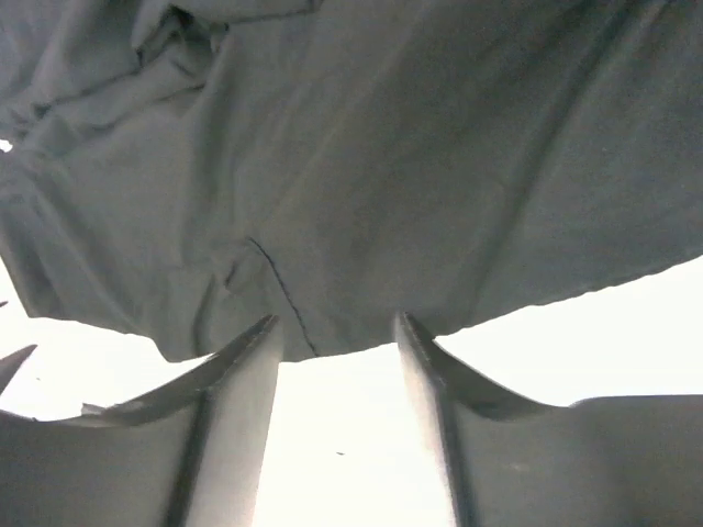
1. After going 0.1 metres forward, am I still short of the black fabric at <333, 165>? Write 1 for yes and 0 for no.
1
